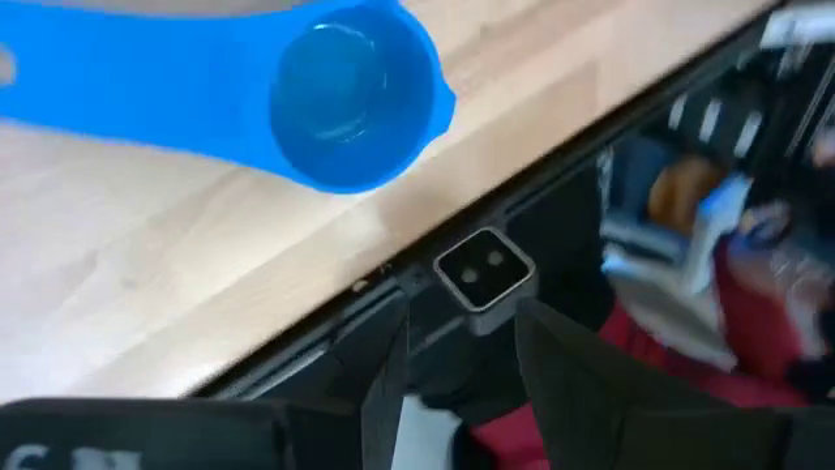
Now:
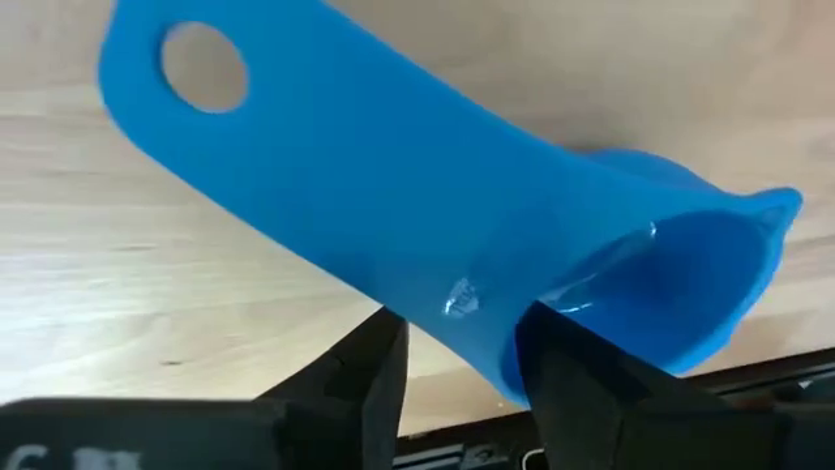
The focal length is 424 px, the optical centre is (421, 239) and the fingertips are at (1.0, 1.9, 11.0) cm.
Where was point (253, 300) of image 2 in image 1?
[150, 215]
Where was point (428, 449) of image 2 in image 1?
[369, 291]
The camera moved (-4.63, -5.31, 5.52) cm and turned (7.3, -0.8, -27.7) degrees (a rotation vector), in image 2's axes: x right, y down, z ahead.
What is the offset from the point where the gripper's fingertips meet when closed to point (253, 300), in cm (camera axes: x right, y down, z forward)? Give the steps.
In image 1: (150, 215)
Lens distortion: small
Without the rotation = (150, 215) rotated by (-7.3, 0.8, 27.7) degrees = (191, 148)
Shift in y = 148 - 300 = -152 px
Pixels from centre = 148 - 239 = -91 px
Depth = (focal length · move down - pixels from centre · move ahead) / shift = (424 · (-5.31) - (-91) · 5.52) / (-152) = (-2251.44 - (-502.32)) / (-152) = -1749.12 / (-152) = 11.5 cm
Right of the camera = (x - centre x) · depth / focal length = (253 - 421) · 11.5 / 424 = -4.6 cm
Down from the camera = (y - centre y) · depth / focal length = (300 - 239) · 11.5 / 424 = 1.7 cm
Offset = (right, down, depth) - fingertips = (-4.6, 1.7, 11.5) - (1.0, 1.9, 11.0) = (-5.6, -0.2, 0.5) cm
Between the fingers? no
